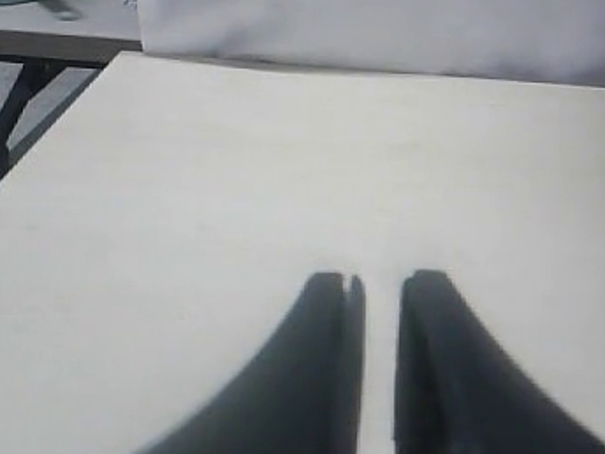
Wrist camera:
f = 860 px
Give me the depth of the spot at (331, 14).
661 mm.
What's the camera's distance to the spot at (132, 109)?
638 mm.
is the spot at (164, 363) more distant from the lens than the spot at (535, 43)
No.
